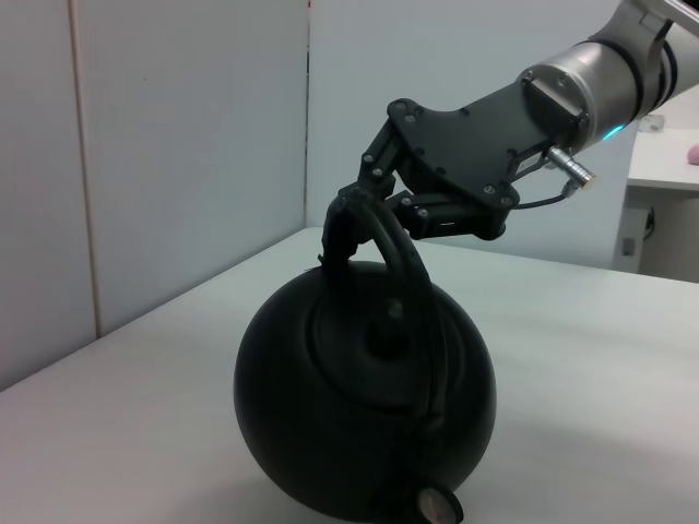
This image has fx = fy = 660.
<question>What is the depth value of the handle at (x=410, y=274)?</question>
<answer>27.3 cm</answer>
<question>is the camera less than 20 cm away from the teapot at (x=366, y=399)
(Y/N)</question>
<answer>N</answer>
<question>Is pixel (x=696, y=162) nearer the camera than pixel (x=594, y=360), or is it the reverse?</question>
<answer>pixel (x=594, y=360)</answer>
